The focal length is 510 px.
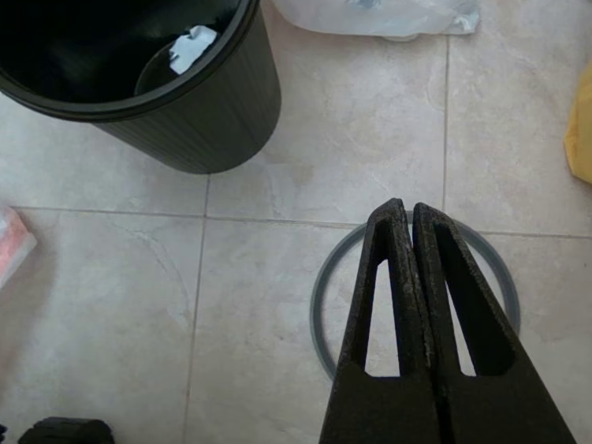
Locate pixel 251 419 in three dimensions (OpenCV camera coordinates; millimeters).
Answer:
(-53, 240, 619)

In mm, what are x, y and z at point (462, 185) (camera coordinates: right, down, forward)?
(214, -47, 629)

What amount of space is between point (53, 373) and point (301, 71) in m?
0.49

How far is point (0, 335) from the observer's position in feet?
2.24

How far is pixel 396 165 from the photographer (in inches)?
25.49

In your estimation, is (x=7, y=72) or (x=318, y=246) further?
(x=318, y=246)

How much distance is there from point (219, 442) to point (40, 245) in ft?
1.12

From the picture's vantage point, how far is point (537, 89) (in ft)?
2.08

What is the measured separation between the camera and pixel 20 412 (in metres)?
0.66

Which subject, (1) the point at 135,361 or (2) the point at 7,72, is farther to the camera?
(1) the point at 135,361

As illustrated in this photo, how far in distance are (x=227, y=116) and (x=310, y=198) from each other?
0.606 feet

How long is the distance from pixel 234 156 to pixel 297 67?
158mm

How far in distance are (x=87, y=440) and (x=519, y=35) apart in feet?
2.35

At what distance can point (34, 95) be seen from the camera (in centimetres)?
42.5

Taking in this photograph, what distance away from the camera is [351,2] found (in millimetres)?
592

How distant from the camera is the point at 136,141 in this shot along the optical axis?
1.657 feet

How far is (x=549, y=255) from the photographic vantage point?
1.968ft

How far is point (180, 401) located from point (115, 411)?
8.1 centimetres

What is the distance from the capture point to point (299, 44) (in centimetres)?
69.3

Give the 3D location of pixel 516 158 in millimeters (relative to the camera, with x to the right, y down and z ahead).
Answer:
(286, -83, 624)
